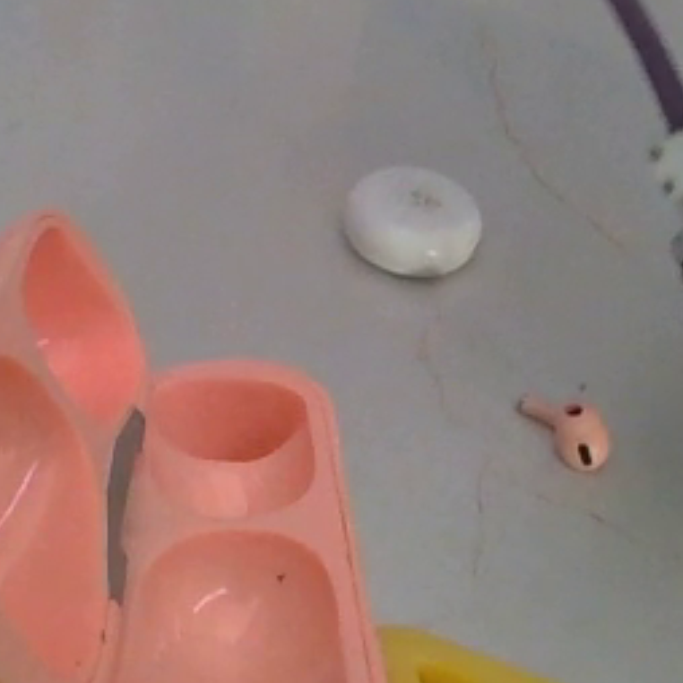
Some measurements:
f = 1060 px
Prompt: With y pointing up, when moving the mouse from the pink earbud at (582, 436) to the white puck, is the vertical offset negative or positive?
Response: positive

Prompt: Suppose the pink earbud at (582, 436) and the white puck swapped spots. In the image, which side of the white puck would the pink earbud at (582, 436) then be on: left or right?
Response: left

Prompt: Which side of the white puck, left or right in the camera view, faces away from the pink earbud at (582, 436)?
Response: left

